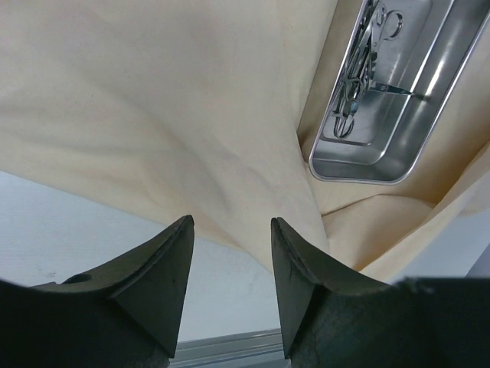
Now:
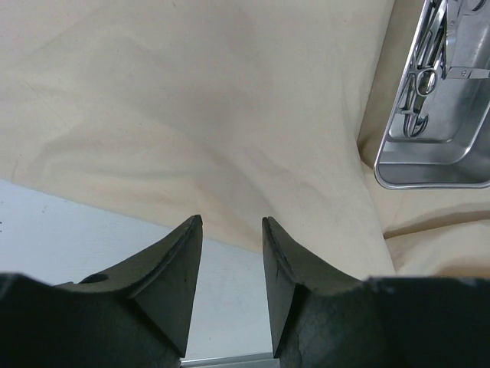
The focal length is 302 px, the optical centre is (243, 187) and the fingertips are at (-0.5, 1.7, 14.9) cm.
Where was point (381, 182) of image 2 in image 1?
[315, 175]
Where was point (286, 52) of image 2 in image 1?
[240, 46]
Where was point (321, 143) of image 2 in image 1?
[266, 135]
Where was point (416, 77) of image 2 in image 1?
[346, 85]
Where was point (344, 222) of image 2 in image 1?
[285, 209]
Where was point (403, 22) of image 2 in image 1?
[339, 36]
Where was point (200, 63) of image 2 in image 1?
[160, 42]
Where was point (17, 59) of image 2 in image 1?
out of view
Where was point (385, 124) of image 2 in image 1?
[319, 124]
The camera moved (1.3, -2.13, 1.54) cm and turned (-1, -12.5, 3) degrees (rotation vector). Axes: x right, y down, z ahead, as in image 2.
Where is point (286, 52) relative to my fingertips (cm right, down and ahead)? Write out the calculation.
Same point in image 1: (240, 46)
Lens distortion: small
Without the rotation = (240, 46) rotated by (1, 12.5, -3) degrees = (299, 35)
Disparity in y = 35 - 52 = -17 px
Pixels from centre = 35 - 187 = -152 px
Depth = (focal length × move down - pixels from centre × move ahead) / disparity = (302 × (-2.13) - (-152) × 1.54) / (-17) = (-643.26 - (-234.08)) / (-17) = -409.18 / (-17) = 24.1 cm
Right of the camera = (x - centre x) × depth / focal length = (286 - 243) × 24.1 / 302 = 3.4 cm
Down from the camera = (y - centre y) × depth / focal length = (52 - 187) × 24.1 / 302 = -10.8 cm
Offset = (right, down, depth) - fingertips = (3.4, -10.8, 24.1) - (-0.5, 1.7, 14.9) = (3.9, -12.5, 9.2) cm
Between the fingers? no
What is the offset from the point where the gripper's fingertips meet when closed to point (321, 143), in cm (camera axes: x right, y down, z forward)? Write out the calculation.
Same point in image 1: (266, 135)
Lens distortion: small
Without the rotation = (266, 135) rotated by (1, 12.5, -3) degrees = (332, 124)
Disparity in y = 124 - 143 = -19 px
Pixels from centre = 124 - 187 = -63 px
Depth = (focal length × move down - pixels from centre × move ahead) / disparity = (302 × (-2.13) - (-63) × 1.54) / (-19) = (-643.26 - (-97.02)) / (-19) = -546.24 / (-19) = 28.7 cm
Right of the camera = (x - centre x) × depth / focal length = (321 - 243) × 28.7 / 302 = 7.4 cm
Down from the camera = (y - centre y) × depth / focal length = (143 - 187) × 28.7 / 302 = -4.2 cm
Offset = (right, down, depth) - fingertips = (7.4, -4.2, 28.7) - (-0.5, 1.7, 14.9) = (7.9, -5.9, 13.8) cm
Between the fingers? no
